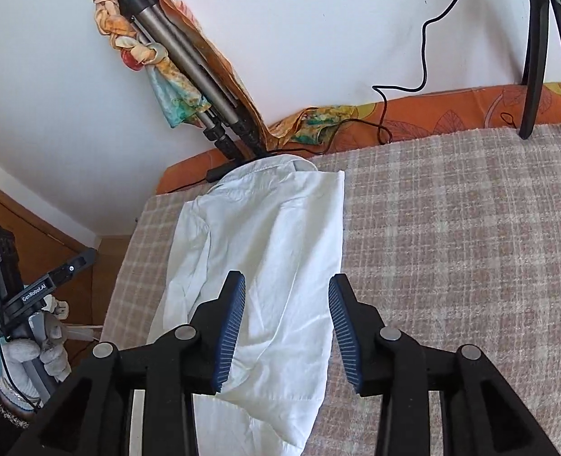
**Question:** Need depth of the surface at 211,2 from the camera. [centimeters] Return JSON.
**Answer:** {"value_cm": 23.9}

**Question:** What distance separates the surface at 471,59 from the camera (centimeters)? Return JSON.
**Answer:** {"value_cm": 22.3}

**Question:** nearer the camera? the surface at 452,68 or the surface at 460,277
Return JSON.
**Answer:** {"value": "surface at 460,277"}

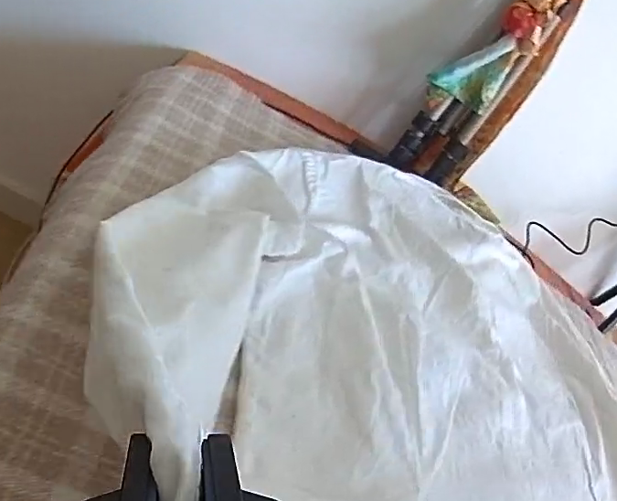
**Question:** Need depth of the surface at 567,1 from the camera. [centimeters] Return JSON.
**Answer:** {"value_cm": 51.8}

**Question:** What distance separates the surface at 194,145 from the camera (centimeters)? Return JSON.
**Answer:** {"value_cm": 41.6}

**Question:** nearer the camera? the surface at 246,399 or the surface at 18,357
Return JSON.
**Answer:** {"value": "surface at 18,357"}

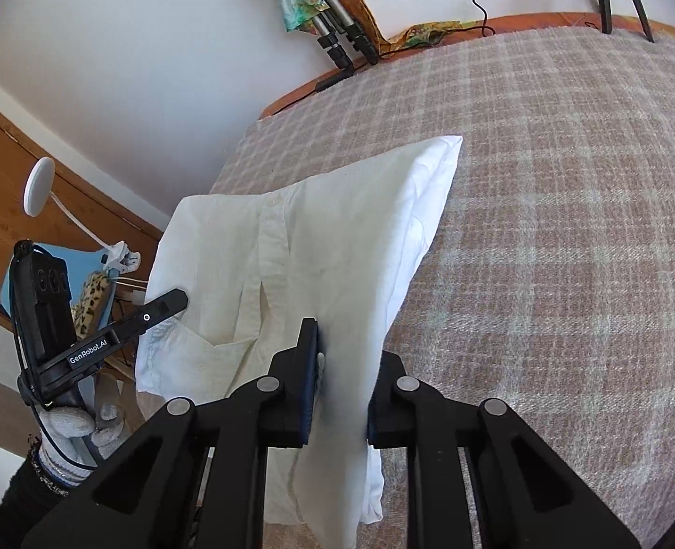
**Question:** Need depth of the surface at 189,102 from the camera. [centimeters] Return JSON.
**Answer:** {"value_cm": 63.5}

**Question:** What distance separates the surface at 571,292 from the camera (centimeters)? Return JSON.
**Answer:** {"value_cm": 10.7}

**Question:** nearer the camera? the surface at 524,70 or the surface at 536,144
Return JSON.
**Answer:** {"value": "surface at 536,144"}

